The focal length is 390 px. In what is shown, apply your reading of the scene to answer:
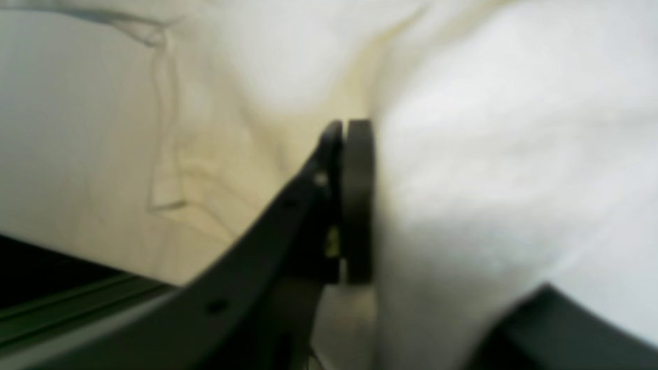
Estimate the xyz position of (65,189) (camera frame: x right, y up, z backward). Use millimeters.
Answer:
(-129, -2, -205)

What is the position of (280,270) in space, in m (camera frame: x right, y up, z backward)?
(-0.011, -0.020, -0.094)

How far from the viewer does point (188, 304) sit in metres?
0.084

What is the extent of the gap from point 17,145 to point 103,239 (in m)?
0.080

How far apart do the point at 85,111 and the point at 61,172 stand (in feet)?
0.112

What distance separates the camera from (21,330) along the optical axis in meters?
0.234

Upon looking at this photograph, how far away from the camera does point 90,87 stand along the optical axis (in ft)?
0.643

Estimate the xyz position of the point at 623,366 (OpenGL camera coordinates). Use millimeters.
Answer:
(52, -32, -64)

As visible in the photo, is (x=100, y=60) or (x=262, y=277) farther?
(x=100, y=60)

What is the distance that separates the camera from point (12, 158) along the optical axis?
0.732 ft

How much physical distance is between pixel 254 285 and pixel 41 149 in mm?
185

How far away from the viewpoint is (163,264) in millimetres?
179

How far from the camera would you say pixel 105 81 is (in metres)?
0.192

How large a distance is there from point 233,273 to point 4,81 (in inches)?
8.48

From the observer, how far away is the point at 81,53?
0.198 meters

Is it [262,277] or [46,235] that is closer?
[262,277]

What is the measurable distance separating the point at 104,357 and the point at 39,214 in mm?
179

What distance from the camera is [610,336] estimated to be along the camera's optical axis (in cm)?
7.2

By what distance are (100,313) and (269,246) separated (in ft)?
0.701

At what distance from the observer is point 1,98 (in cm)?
22.6
